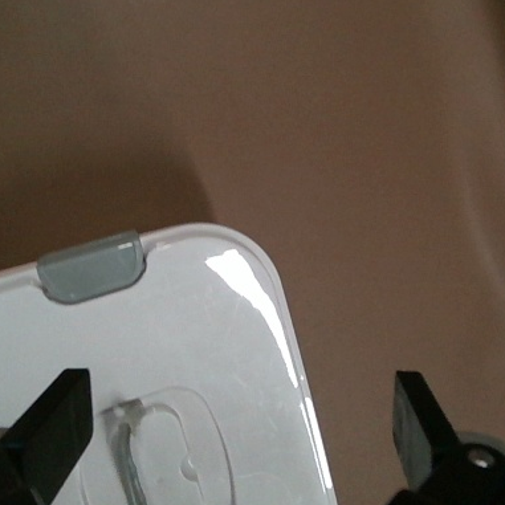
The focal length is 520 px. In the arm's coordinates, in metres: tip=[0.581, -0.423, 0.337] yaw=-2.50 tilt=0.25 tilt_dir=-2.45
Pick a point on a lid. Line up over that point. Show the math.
Lid: pixel (176, 318)
Spot straight below the gripper: (190, 277)
Gap right in the picture ≈ -0.010 m
Gap up in the picture ≈ -0.028 m
Picture right, in the arm's axes = (cos(yaw), sin(yaw)) = (cos(-2.50), sin(-2.50)) = (-0.801, -0.598)
Picture up, in the arm's axes = (-sin(yaw), cos(yaw)) = (0.598, -0.801)
Move = gap right × picture right + gap up × picture up = -0.010 × (-0.801, -0.598) + (-0.028) × (0.598, -0.801) = (-0.009, 0.028) m
Goal = tip + move = (0.581, -0.423) + (-0.009, 0.028) = (0.572, -0.395) m
Length of the move = √((-0.009)² + 0.028²) = 0.029 m
Lined up to begin with (within 0.02 m)? 0.029 ≥ 0.02, so no
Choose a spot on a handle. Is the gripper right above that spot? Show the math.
Handle: pixel (158, 452)
Spot straight below the gripper: (190, 277)
Gap right in the picture ≈ -0.026 m
Gap up in the picture ≈ -0.123 m
Picture right, in the arm's axes = (cos(yaw), sin(yaw)) = (cos(-2.50), sin(-2.50)) = (-0.801, -0.598)
Picture up, in the arm's axes = (-sin(yaw), cos(yaw)) = (0.598, -0.801)
Move = gap right × picture right + gap up × picture up = -0.026 × (-0.801, -0.598) + (-0.123) × (0.598, -0.801) = (-0.053, 0.114) m
Goal = tip + move = (0.581, -0.423) + (-0.053, 0.114) = (0.528, -0.309) m
Length of the move = √((-0.053)² + 0.114²) = 0.126 m
Lined up (within 0.02 m)? 0.126 ≥ 0.02, so no
